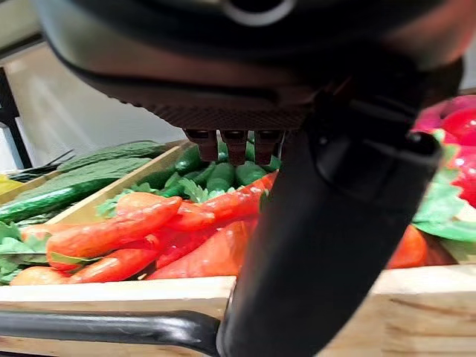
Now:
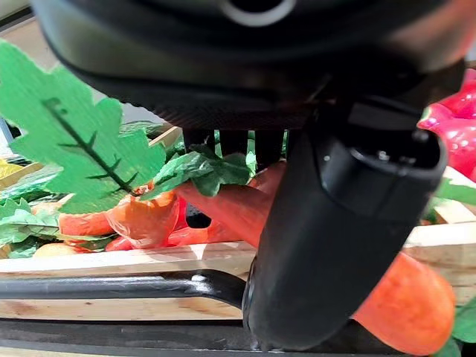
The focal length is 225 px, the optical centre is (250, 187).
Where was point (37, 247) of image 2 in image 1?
[19, 271]
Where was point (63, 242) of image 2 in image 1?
[48, 265]
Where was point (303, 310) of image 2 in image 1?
on the gripper
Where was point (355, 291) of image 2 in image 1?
on the gripper
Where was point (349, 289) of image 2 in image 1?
on the gripper
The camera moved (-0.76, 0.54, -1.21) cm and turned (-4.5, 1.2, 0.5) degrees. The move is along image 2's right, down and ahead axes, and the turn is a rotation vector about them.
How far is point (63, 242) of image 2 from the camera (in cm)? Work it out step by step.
Same point in image 1: (48, 265)
Lens distortion: small
Without the rotation = (48, 265) rotated by (4.5, -1.2, -0.5) degrees = (45, 249)
Disparity in x = 45 - 63 = -18 px
Pixels from centre = 45 - 250 = -205 px
Depth = (focal length × move right - pixels from centre × move ahead) / disparity = (225 × (-0.76) - (-205) × (-1.21)) / (-18) = (-171 - 248.05) / (-18) = -419.05 / (-18) = 23.3 cm
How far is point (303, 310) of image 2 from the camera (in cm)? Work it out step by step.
Same point in image 1: it moves with the camera, so can't triangulate
Depth by eye ≈ 7.4 cm
